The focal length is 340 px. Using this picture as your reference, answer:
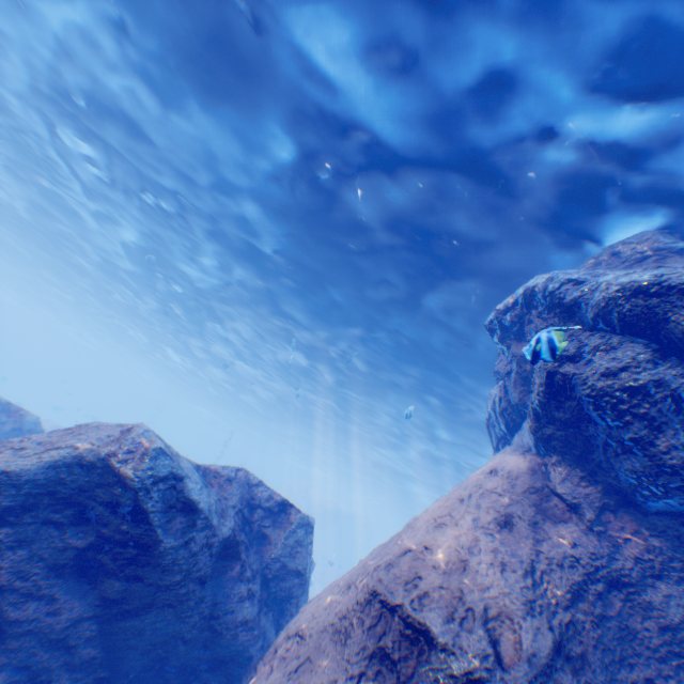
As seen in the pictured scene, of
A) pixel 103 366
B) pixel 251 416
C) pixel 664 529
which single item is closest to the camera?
pixel 664 529

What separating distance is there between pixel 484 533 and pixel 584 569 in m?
1.33

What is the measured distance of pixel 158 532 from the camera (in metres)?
5.16

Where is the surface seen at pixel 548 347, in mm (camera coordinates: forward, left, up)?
(4332, -2620, -74)

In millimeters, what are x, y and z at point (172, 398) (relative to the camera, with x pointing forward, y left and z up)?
(68000, 33681, -11156)

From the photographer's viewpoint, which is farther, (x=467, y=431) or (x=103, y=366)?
(x=103, y=366)

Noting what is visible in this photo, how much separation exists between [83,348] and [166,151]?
74.4 metres

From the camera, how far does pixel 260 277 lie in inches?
589

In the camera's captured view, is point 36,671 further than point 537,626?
Yes

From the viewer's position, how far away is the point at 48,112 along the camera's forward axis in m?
12.4

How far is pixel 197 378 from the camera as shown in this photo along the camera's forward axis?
40250mm

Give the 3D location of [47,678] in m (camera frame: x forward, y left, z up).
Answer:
(4.95, 4.26, -4.86)

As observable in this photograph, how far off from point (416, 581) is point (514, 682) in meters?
1.36

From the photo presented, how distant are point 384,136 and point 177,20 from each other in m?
5.26

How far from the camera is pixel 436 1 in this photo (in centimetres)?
550

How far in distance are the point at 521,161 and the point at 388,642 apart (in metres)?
8.31

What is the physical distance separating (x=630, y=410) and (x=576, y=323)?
1.58m

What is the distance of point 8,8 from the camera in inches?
371

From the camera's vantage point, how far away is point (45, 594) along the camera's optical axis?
200 inches

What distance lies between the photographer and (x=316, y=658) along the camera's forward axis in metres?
4.69

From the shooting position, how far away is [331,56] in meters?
6.80

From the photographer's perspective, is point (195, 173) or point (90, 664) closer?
point (90, 664)

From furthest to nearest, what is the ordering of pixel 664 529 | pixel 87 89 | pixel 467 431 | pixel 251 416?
pixel 251 416 → pixel 467 431 → pixel 87 89 → pixel 664 529
